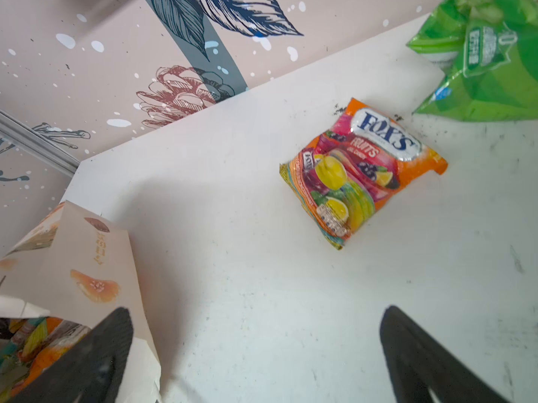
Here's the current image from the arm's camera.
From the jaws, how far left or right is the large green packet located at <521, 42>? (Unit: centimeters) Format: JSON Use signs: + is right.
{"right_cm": 22.2}
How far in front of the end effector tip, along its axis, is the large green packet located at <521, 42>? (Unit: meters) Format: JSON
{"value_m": 0.169}
